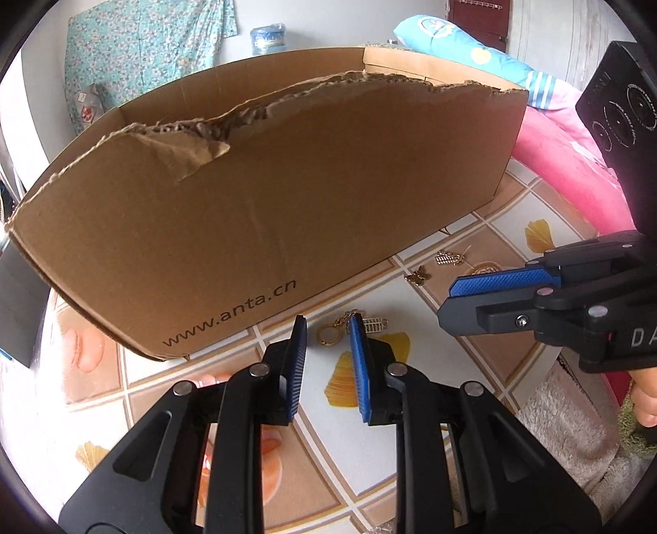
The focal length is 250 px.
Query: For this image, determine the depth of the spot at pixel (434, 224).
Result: 16.1 cm.
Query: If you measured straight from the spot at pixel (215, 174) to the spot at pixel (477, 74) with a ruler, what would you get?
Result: 22.2 cm.
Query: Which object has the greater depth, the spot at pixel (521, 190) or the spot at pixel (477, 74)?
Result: The spot at pixel (521, 190).
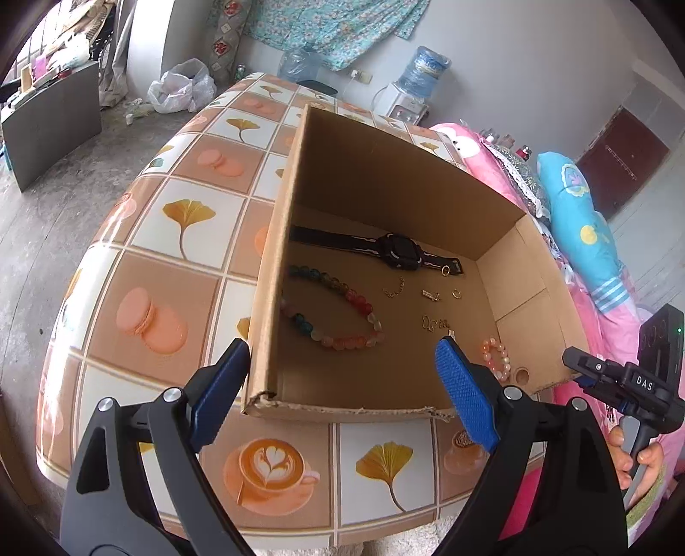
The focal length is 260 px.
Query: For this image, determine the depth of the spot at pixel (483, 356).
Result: 26.6 cm.
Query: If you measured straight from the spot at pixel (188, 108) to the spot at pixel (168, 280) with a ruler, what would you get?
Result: 143.3 cm.
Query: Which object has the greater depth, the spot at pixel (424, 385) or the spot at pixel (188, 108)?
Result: The spot at pixel (188, 108).
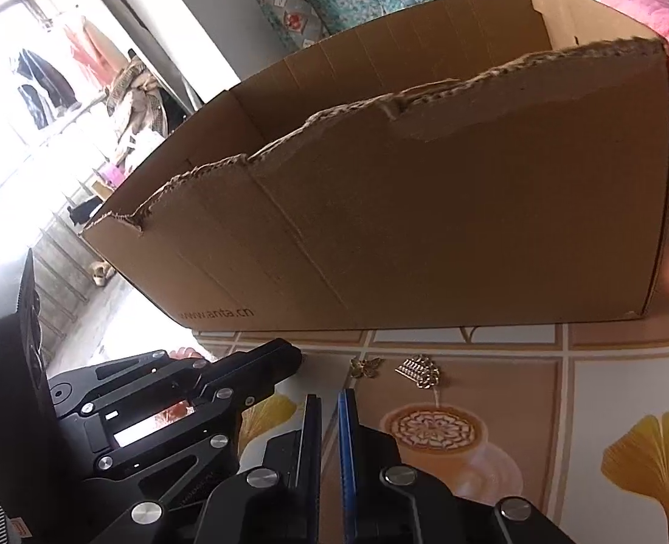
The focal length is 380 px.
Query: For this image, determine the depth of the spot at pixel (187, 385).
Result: 16.9 cm.
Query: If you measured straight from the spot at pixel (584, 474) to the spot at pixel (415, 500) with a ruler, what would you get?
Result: 7.8 cm.
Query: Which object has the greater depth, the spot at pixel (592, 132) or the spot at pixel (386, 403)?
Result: The spot at pixel (386, 403).
